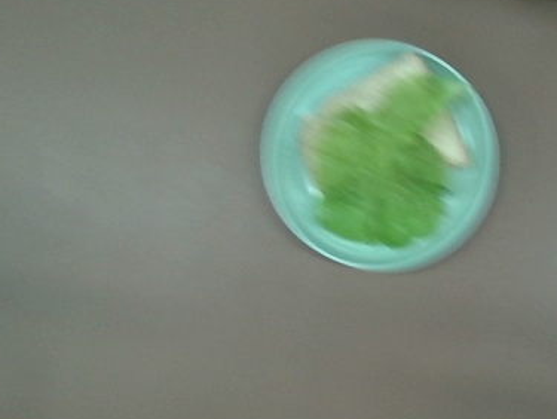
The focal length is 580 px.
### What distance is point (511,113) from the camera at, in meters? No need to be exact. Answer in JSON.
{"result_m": 0.50}

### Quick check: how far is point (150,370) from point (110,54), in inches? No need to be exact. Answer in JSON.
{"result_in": 12}

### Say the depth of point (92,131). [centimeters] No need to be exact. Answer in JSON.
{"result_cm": 57}

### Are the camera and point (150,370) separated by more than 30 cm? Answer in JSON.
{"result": true}

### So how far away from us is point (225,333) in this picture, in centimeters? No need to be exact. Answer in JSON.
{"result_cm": 53}

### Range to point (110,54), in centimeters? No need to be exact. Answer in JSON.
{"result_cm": 57}

